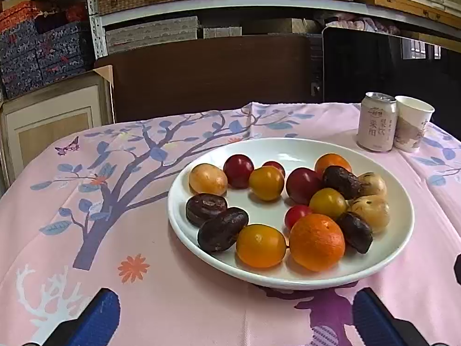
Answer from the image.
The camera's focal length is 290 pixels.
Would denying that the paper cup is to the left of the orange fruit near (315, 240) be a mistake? no
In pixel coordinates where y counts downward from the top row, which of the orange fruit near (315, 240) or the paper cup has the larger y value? the orange fruit
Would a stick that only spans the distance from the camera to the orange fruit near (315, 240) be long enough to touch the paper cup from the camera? no
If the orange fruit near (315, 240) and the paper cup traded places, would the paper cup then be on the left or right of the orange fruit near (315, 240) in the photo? left
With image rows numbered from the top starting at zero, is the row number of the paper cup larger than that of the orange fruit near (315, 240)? no
